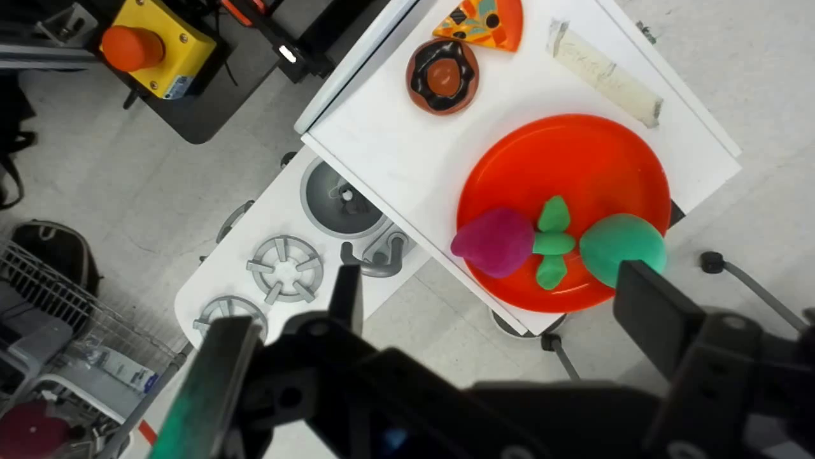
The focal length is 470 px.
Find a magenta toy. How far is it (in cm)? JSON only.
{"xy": [500, 243], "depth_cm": 39.0}
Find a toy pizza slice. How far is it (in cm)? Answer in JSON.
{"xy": [488, 25], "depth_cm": 36.2}
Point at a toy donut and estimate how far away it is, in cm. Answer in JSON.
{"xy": [442, 76], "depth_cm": 36.8}
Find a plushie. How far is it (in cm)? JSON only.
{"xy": [621, 245], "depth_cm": 38.1}
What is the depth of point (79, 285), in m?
1.31
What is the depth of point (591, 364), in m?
1.45
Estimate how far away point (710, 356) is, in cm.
9.7
